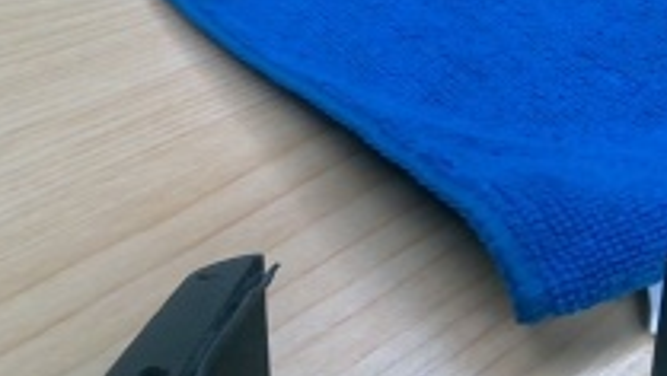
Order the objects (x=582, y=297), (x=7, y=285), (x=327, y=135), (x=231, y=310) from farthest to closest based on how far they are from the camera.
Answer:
(x=327, y=135)
(x=7, y=285)
(x=582, y=297)
(x=231, y=310)

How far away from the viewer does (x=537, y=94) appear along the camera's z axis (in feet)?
0.568

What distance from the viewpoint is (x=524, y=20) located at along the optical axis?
19.2 cm

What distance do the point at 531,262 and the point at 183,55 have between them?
0.111m

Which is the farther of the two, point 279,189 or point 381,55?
point 381,55

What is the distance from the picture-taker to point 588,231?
115 mm

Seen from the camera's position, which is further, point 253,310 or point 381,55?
point 381,55

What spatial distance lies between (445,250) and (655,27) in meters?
0.097

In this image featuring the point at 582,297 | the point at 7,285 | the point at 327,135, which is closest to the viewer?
the point at 582,297

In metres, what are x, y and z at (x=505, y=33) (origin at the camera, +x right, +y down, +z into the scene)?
(0.047, -0.041, 0.189)

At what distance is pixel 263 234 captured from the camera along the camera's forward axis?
0.149m

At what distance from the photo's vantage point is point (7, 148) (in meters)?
0.168

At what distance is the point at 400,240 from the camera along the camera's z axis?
147mm

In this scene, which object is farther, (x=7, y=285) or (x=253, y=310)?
(x=7, y=285)

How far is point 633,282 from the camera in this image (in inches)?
4.39

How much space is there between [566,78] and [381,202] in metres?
0.062

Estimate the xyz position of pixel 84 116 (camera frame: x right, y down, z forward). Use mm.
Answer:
(-59, -17, 174)

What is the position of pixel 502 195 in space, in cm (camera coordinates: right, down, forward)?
(3.2, 0.2, 13.0)

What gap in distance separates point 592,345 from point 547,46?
88 mm

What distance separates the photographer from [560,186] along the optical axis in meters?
0.128

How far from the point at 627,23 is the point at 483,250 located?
3.49 inches

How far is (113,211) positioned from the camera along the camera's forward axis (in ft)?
0.508

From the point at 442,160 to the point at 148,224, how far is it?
65 millimetres
